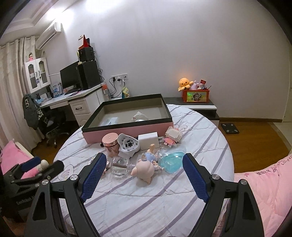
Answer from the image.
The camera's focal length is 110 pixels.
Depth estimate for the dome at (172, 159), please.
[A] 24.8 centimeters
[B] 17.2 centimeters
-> A
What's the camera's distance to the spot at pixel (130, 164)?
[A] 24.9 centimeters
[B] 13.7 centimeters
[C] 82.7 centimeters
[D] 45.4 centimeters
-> A
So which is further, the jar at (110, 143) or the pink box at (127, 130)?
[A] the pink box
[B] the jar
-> A
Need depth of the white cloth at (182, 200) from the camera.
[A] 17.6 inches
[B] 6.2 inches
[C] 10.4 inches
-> B
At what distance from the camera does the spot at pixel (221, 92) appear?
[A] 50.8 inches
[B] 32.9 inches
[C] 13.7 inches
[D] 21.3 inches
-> A
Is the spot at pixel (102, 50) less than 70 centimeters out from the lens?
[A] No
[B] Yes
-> A
